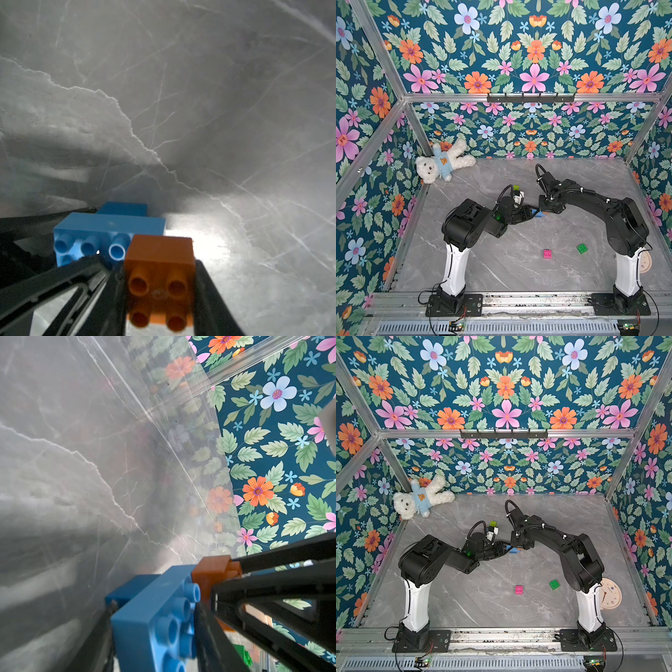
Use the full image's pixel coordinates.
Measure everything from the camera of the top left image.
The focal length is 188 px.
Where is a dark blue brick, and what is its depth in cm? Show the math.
Location: (125, 208)
Edges: (100, 207), (147, 210)
Apparent size = √((147 - 100)² + (210 - 207)²) = 47 px
Real size ≈ 3.4 cm
Depth = focal length × real size / apparent size = 188 × 3.4 / 47 = 13.6 cm
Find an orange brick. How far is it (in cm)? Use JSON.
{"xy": [159, 279], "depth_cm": 8.1}
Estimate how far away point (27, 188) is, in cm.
14.8
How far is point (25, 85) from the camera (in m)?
0.132
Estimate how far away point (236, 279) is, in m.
0.136
